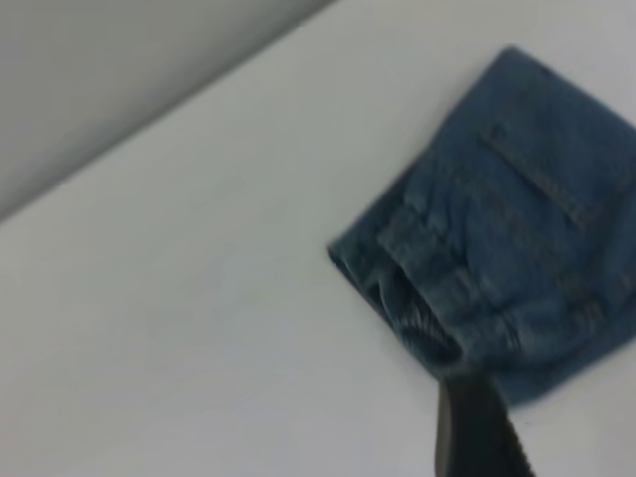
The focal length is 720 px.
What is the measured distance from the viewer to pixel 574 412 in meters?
0.536

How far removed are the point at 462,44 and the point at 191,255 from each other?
29.3 cm

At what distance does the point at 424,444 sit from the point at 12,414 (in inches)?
14.21

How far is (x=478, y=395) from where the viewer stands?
0.117 m

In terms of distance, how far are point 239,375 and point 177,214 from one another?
0.157m

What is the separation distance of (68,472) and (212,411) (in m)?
0.135

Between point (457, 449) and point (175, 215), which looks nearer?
point (457, 449)

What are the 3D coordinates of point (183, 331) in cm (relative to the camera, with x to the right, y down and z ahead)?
(-11.6, 8.0, 62.1)

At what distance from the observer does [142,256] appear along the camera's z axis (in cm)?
64.8

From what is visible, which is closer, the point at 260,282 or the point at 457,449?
the point at 457,449

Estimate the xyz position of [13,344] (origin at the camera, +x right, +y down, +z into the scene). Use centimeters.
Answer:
(-27.6, 9.7, 65.8)

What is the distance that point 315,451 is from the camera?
1.871 feet

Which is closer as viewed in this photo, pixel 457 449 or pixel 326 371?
pixel 457 449

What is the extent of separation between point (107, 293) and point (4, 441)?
0.155m

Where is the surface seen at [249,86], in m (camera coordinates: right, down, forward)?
(-0.062, -0.139, 0.666)

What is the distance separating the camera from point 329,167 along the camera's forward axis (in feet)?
2.048

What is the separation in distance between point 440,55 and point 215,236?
0.247m

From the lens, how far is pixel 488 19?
0.623 metres

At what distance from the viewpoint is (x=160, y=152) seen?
0.672 m

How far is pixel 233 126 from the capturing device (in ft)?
2.164

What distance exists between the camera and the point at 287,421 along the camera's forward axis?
0.583 metres
